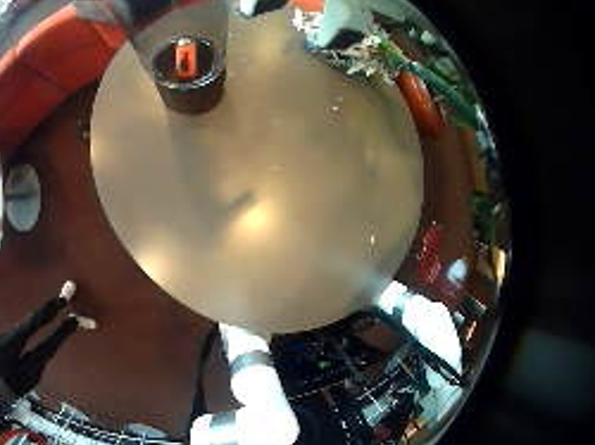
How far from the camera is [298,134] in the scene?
34.9 centimetres

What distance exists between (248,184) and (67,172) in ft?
4.394

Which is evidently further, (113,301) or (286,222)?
(113,301)

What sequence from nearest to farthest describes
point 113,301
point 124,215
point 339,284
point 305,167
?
point 124,215
point 305,167
point 339,284
point 113,301

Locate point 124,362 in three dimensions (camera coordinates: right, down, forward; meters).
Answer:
(-1.273, 1.292, 0.746)

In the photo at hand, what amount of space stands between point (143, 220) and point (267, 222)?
0.753ft

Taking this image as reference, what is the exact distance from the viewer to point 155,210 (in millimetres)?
236

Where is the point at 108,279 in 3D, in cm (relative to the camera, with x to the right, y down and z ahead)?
(-118.6, 40.1, 67.0)

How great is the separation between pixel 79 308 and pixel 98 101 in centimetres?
157.8

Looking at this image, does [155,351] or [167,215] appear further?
[155,351]

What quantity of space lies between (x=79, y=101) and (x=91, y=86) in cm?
13.9

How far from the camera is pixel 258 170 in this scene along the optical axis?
31.7 cm

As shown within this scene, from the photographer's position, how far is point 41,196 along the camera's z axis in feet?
1.057

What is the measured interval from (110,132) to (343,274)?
0.575m

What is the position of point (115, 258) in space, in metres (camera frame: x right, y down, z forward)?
(-1.099, 0.232, 0.694)

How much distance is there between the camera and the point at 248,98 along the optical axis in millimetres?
298

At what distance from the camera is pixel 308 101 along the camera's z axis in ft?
1.169

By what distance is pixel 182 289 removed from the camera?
27.3cm

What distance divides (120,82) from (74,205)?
1120mm

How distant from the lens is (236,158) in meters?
0.297

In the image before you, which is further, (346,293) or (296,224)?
(346,293)

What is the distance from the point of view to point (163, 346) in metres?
0.909

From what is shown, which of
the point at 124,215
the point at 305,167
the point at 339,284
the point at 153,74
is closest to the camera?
the point at 153,74
